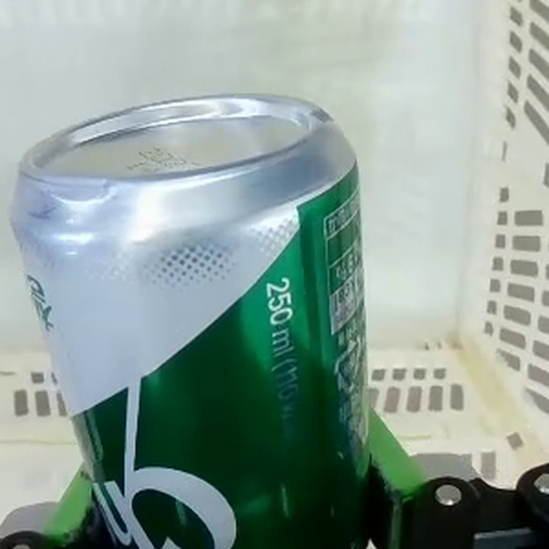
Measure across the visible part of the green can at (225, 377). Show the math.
Physical size ≈ 4.7 cm
Edge pixels: (61, 385), (365, 371)
Apparent size = √((365 − 61)² + (385 − 371)²) = 304 px
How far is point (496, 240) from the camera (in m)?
0.302
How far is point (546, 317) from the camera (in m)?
0.251
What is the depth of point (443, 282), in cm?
34.8
